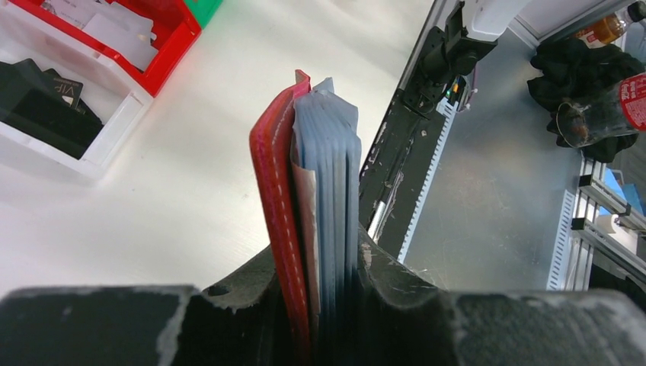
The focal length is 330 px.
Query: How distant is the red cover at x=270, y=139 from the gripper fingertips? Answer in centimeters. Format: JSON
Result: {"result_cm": 8.9}
